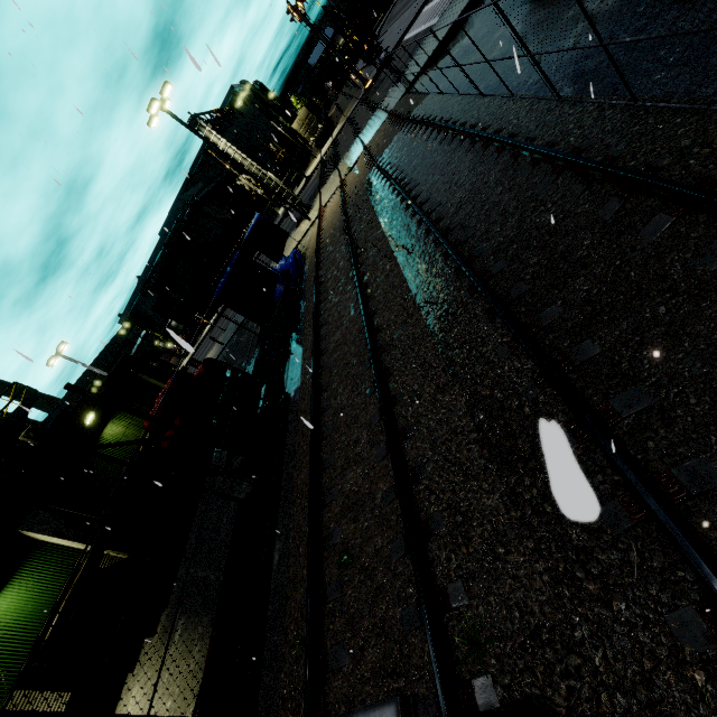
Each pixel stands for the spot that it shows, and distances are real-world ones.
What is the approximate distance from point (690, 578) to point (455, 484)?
2031 millimetres

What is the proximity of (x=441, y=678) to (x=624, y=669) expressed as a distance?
146 cm

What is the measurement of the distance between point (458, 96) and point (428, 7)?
27.7 m

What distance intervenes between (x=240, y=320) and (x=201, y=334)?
32.5m

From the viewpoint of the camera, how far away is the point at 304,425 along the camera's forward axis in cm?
883

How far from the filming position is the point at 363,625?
4434 millimetres

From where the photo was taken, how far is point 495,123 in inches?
326

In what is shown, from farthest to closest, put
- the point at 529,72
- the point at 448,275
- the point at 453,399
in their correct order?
the point at 529,72, the point at 448,275, the point at 453,399

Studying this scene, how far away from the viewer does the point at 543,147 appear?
586 centimetres

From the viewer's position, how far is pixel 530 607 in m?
3.18

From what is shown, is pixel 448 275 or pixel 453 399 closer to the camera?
pixel 453 399

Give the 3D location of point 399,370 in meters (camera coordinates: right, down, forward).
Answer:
(0.74, 0.21, 6.51)

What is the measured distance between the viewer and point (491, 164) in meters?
7.50

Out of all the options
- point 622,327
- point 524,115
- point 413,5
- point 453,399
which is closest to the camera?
point 622,327

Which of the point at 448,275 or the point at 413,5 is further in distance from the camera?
the point at 413,5

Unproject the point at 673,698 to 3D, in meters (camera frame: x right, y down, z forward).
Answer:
(2.01, 2.17, 2.29)

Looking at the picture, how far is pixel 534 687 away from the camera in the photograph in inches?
113

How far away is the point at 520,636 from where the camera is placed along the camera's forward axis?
311cm

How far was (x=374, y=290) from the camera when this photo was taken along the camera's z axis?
918 centimetres

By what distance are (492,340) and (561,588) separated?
2.96 meters

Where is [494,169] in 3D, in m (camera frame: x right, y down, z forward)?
(2.76, -3.83, 7.28)

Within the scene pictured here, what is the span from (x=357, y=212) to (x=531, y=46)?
23.7ft

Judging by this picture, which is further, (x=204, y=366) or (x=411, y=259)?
(x=204, y=366)
